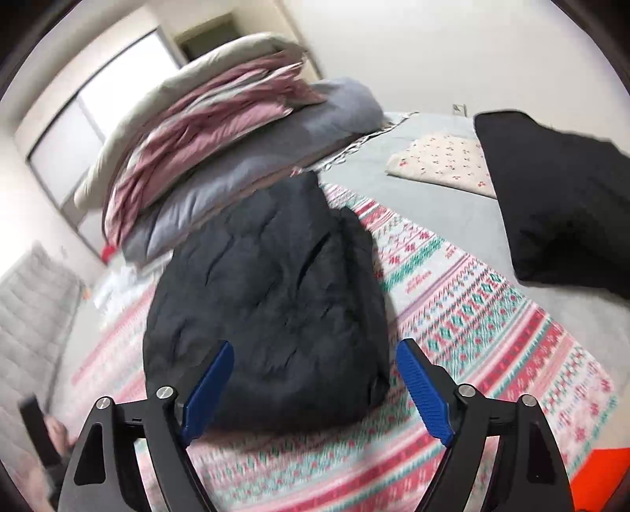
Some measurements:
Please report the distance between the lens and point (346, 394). 14.8 cm
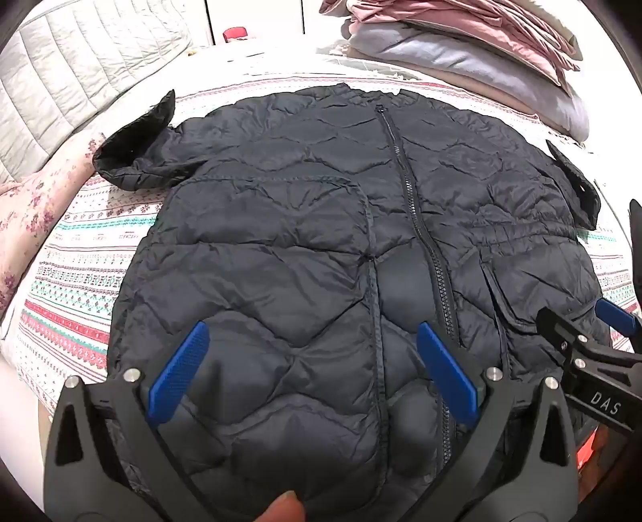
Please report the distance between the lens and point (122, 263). 23.2 cm
